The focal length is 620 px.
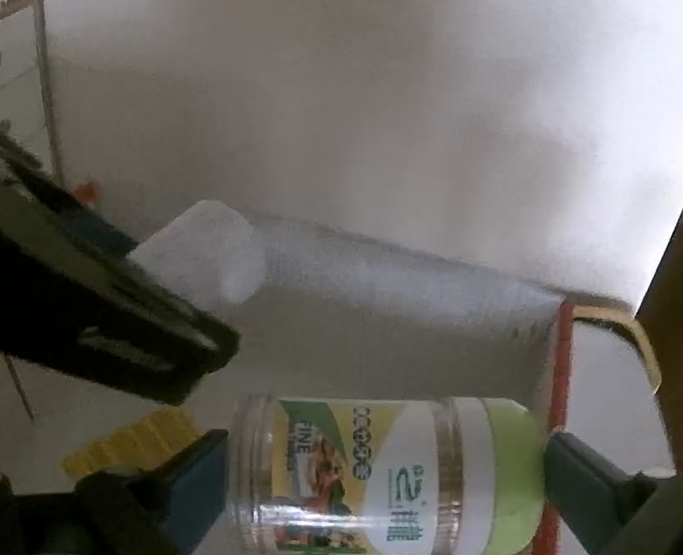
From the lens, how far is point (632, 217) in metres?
1.122

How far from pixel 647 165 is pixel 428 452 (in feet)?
3.620

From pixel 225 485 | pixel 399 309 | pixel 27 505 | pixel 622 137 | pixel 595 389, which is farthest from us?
pixel 622 137

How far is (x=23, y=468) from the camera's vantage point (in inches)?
12.04

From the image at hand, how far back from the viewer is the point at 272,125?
1163 mm

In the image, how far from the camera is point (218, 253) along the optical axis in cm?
22.8

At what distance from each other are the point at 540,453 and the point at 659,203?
3.714ft

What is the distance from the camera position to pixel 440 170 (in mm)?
1153

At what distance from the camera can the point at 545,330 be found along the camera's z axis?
317mm

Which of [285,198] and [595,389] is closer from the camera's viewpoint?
[595,389]

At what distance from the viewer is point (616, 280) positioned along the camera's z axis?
1.215 metres

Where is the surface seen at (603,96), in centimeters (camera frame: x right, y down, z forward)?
(45.3, -32.1, 99.6)

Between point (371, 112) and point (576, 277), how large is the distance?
1.765ft

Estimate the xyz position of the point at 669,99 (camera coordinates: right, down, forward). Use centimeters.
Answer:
(57.3, -32.0, 96.7)

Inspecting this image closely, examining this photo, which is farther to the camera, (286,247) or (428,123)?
(428,123)

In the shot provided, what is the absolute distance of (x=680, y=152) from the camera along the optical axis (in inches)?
40.10

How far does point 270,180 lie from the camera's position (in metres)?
1.237

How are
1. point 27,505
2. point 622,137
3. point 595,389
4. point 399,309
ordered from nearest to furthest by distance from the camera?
point 27,505
point 399,309
point 595,389
point 622,137

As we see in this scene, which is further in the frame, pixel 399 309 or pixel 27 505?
pixel 399 309

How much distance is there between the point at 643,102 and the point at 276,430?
106.7cm

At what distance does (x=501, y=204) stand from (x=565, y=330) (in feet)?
3.048

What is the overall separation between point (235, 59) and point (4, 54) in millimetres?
444

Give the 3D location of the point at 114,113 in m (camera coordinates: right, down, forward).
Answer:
(-0.472, -0.338, 1.208)
